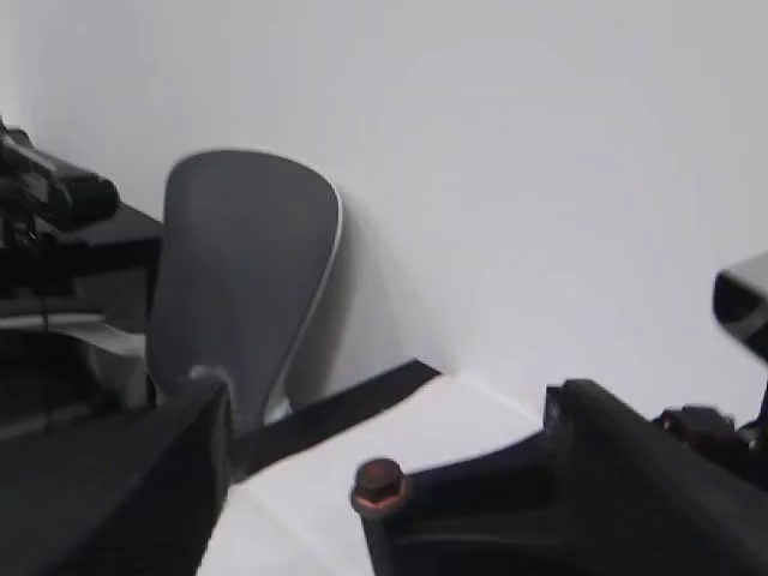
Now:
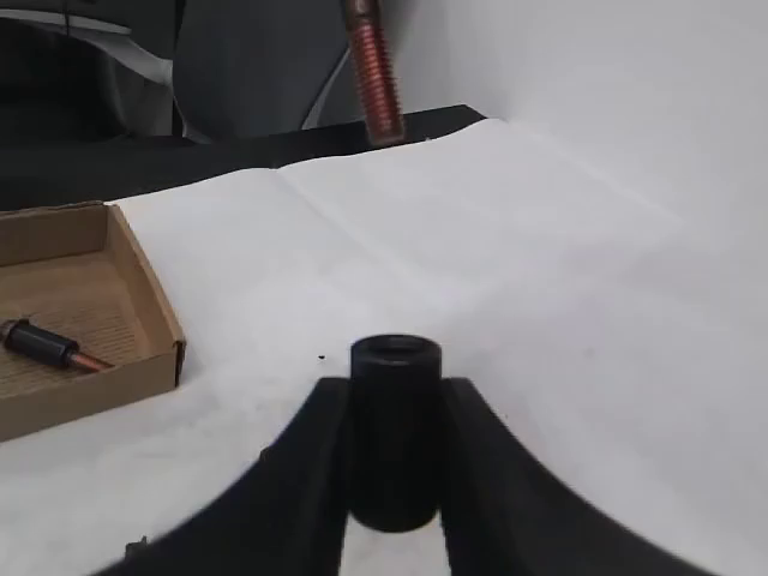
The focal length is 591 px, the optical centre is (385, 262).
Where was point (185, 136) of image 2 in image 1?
[159, 404]
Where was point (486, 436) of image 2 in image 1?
on the gripper
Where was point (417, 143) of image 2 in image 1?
[374, 417]
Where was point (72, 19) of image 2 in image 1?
[51, 317]
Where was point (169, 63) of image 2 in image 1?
[142, 337]
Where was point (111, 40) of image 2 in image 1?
[86, 328]
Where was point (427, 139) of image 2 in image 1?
[383, 410]
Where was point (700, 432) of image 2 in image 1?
out of view
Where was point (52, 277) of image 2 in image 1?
out of view
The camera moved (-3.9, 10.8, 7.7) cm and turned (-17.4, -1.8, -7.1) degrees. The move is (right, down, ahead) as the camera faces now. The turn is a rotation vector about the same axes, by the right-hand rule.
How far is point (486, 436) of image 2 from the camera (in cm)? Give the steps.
In image 1: it moves with the camera, so can't triangulate
Estimated depth ≈ 9.1 cm
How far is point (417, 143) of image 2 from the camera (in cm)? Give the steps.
In image 1: (374, 417)
Lens distortion: small
With the camera's turn undone = (374, 417) rotated by (17.4, 1.8, 7.1) degrees = (385, 233)
Disparity in y = 233 − 143 = 90 px
Pixels from centre = 233 − 262 = -29 px
Depth = (focal length × move down − pixels from centre × move ahead) / disparity = (591 × 10.8 − (-29) × 7.7) / 90 = (6382.8 − (-223.3)) / 90 = 6606.1 / 90 = 73.4 cm
